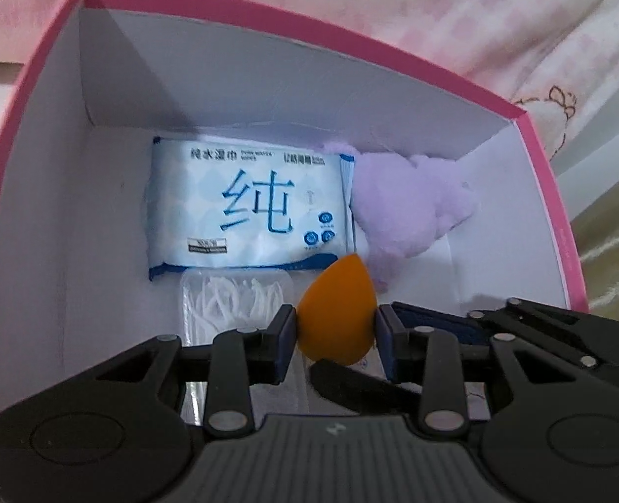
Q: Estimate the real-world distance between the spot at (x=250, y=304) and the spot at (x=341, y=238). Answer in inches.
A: Roughly 2.7 in
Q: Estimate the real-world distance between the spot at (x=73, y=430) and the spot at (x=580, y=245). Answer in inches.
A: Roughly 28.6 in
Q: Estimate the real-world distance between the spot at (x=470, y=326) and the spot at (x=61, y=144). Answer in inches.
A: Roughly 8.2 in
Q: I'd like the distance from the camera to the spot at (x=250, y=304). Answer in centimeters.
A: Roughly 18.0 cm
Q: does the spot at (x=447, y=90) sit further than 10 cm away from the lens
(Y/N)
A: Y
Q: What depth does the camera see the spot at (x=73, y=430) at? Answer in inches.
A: Roughly 2.1 in
